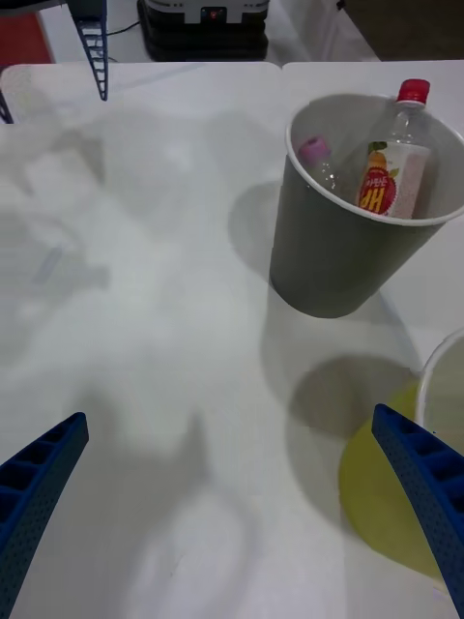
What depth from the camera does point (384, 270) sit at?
0.432m

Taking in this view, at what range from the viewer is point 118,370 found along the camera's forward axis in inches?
18.91

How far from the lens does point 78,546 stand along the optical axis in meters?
0.384

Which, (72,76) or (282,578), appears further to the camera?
(72,76)

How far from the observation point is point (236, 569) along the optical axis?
38.8 cm

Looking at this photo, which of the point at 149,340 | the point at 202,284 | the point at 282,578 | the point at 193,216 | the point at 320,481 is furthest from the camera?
the point at 193,216

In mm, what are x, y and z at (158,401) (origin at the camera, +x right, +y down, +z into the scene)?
(-86, 110, 466)

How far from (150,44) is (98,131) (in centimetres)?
180.3

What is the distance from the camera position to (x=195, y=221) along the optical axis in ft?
2.011

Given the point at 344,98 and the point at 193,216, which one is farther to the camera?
the point at 193,216

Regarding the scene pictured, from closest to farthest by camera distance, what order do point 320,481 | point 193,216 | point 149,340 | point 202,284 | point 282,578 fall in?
point 282,578
point 320,481
point 149,340
point 202,284
point 193,216

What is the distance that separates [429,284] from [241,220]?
1.040ft

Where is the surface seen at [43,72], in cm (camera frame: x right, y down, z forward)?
(-37.9, -49.3, 76.9)

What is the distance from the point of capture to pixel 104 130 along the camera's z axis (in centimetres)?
70.1

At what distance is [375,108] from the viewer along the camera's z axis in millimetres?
452

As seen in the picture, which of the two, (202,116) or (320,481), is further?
(202,116)

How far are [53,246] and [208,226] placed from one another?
23.6 centimetres

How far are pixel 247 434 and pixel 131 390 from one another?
5.99 inches

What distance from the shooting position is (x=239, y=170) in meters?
0.679

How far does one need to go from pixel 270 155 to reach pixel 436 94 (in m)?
0.496

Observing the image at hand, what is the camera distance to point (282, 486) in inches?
17.01

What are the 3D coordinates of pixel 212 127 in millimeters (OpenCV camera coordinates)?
(-31, -359, 732)

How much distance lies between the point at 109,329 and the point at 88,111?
0.475 metres
